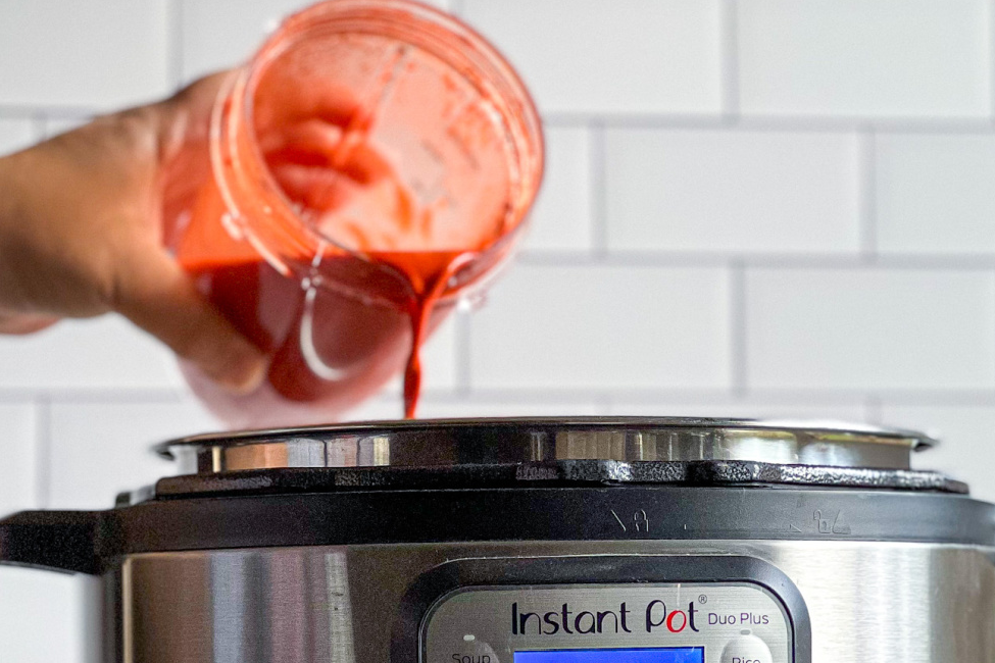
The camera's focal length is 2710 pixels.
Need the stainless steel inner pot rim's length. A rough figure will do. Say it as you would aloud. Twenty-three centimetres
